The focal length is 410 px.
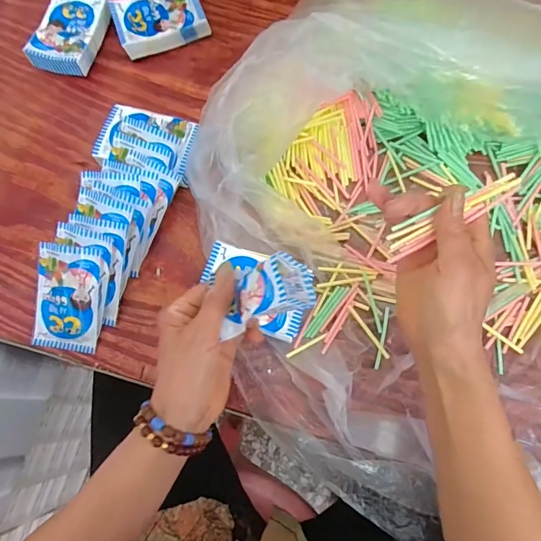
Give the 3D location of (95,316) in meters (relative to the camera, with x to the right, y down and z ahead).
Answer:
(-0.174, 0.046, 0.406)

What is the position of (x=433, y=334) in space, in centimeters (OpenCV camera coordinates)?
(11.8, 4.7, 30.4)

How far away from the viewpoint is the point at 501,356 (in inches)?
15.76

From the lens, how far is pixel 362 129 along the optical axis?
18.29 inches

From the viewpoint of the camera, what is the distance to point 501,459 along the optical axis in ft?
0.94

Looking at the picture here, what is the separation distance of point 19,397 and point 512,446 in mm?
539

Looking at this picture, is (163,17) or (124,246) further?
(163,17)

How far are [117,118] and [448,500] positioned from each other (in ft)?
1.56

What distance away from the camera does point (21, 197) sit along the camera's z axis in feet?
1.51

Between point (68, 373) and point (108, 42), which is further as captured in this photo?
point (68, 373)

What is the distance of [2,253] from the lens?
44.1 centimetres

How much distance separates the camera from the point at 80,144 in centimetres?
47.9

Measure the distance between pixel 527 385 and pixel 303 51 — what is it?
14.60 inches

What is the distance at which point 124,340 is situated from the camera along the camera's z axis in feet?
1.36

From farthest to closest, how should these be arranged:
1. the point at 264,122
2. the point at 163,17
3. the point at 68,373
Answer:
the point at 68,373, the point at 163,17, the point at 264,122

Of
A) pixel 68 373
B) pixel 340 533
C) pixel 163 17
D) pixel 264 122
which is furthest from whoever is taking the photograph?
pixel 68 373

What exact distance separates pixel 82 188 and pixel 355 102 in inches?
12.08

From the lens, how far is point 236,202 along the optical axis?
385 millimetres

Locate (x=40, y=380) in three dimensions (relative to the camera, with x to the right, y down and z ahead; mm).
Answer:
(-315, 151, 556)

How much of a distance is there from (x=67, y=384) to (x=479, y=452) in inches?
28.07

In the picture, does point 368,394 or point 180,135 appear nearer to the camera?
point 368,394

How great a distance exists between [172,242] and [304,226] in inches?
5.63

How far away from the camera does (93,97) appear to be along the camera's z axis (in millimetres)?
504
